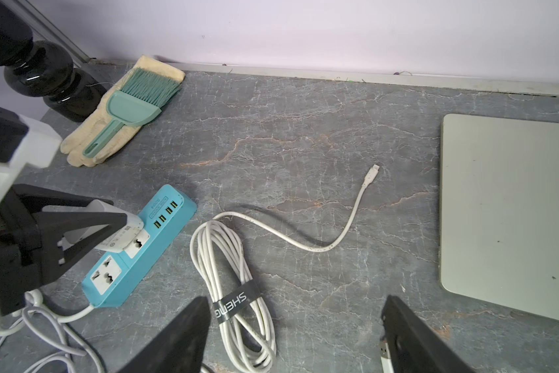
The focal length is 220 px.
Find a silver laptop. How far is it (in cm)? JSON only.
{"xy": [524, 208], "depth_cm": 24.0}
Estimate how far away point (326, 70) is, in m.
0.383
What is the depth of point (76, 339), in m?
0.287
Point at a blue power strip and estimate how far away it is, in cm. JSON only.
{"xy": [119, 270], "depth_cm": 27.4}
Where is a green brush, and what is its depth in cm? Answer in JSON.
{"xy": [132, 107], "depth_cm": 41.5}
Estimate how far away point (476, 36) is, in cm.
27.5
